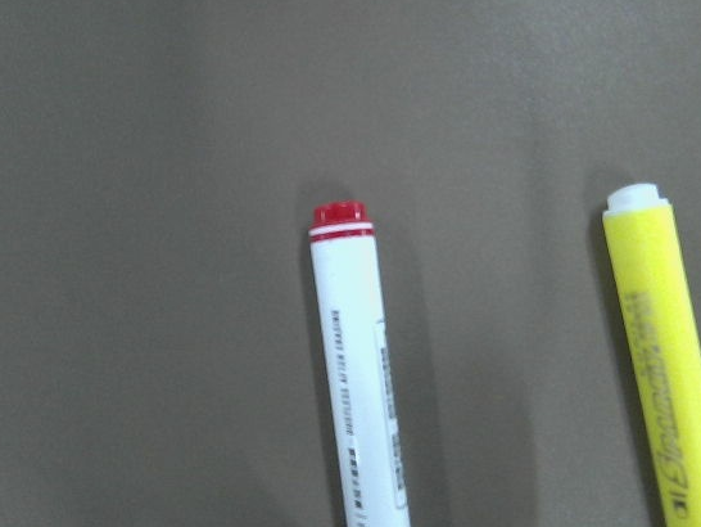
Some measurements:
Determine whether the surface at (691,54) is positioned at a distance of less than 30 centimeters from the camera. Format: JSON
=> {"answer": true}
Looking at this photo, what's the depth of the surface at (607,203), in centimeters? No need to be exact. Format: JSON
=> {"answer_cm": 15}
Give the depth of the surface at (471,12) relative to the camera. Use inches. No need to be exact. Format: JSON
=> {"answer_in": 6}
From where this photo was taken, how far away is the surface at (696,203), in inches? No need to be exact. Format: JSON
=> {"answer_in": 6}
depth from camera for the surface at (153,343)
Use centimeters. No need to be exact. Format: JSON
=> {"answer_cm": 15}
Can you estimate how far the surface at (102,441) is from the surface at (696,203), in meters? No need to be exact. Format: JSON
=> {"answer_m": 0.16}
